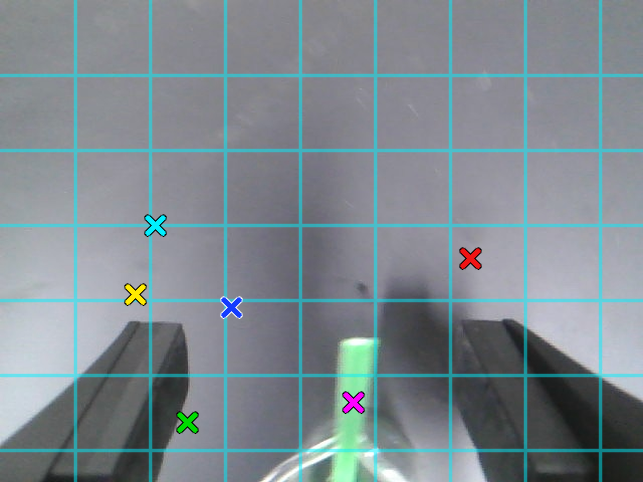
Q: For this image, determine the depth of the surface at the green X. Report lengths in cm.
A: about 18.6 centimetres
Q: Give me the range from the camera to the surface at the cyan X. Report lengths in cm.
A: about 20.3 centimetres
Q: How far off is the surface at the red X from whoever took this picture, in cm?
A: about 17.8 centimetres
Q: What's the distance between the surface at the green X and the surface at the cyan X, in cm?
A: about 7.7 centimetres
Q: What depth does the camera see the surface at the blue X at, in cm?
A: about 19.1 centimetres
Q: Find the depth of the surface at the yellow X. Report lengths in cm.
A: about 19.8 centimetres
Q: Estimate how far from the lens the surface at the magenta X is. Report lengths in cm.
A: about 17.4 centimetres
